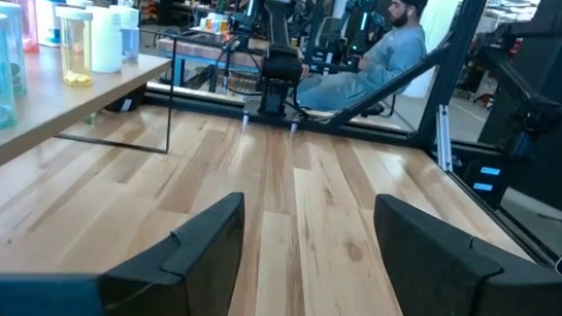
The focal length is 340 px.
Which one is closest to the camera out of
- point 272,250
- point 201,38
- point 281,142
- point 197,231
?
point 197,231

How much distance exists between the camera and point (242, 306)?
0.29 meters

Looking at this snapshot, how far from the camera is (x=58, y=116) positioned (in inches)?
8.83

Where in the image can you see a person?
[382, 50]

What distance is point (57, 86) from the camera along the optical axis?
0.28 meters

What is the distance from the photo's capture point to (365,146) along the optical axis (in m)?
0.73

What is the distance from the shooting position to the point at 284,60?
70.1 centimetres

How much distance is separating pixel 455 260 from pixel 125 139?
56.8 centimetres

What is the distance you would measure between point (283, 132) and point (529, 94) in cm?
56.8

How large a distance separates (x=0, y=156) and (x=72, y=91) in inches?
4.46

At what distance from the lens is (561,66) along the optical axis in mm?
2206

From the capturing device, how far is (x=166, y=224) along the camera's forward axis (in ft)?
1.23

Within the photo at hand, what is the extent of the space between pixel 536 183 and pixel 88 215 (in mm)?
3266

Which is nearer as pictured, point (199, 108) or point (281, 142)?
point (281, 142)

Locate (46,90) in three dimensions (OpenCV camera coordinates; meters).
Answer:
(-0.186, -0.054, 0.265)

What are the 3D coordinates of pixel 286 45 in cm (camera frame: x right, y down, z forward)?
(1.1, -23.6, 69.7)

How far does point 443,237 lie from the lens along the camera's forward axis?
0.244 ft

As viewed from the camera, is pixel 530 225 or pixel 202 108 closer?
pixel 202 108
